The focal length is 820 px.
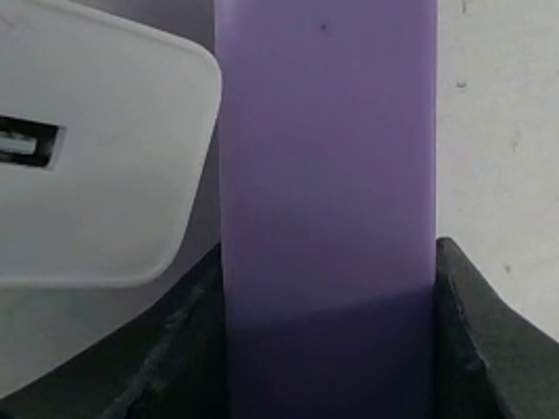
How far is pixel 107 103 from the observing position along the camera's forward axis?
0.094 metres

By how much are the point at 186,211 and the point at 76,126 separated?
0.068ft

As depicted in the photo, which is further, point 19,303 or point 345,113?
point 19,303

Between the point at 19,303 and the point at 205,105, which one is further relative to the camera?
the point at 19,303

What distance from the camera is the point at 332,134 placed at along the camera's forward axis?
0.376ft

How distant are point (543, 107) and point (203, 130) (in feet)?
0.377

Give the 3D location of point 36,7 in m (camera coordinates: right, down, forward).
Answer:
(-0.025, -0.021, 0.085)

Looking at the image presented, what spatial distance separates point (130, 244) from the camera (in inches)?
4.02

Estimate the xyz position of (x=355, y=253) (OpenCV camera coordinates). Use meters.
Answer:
(0.011, 0.006, 0.119)

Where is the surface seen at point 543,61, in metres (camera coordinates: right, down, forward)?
(0.064, -0.036, 0.189)

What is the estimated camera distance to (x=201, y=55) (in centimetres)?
10.1

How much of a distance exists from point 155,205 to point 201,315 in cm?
1.7

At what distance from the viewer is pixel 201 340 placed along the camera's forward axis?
10.5 cm

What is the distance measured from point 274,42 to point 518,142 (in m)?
0.098

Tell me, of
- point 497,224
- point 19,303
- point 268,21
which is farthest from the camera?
point 497,224

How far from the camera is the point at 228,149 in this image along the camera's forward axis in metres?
0.116

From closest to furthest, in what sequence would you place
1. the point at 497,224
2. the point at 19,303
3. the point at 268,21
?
the point at 268,21 → the point at 19,303 → the point at 497,224

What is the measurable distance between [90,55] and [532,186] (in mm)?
134

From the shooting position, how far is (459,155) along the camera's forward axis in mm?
185

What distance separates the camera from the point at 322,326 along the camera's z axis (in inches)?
4.79

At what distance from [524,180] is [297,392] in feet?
0.316

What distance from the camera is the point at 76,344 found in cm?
15.9

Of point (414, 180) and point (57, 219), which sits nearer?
point (57, 219)
